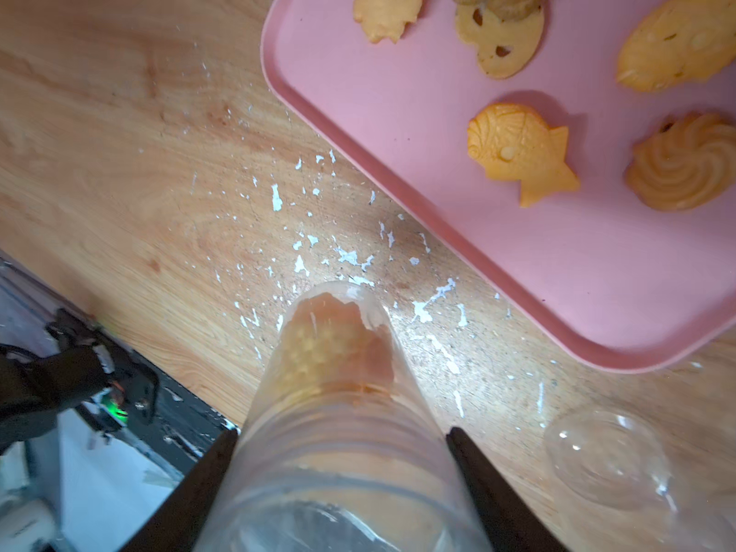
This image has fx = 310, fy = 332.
Input: Need depth of point column 310, row 181 from the camera.
(1) 10.7 cm
(2) 15.8 cm
(3) 23.3 cm
Output: 3
Input: What's farther from the viewpoint: point column 575, row 477 or point column 539, row 191?
(1) point column 539, row 191
(2) point column 575, row 477
Output: 2
Input: Which is more close to camera, point column 6, row 312 or point column 161, row 49?
(1) point column 161, row 49
(2) point column 6, row 312
Output: 1
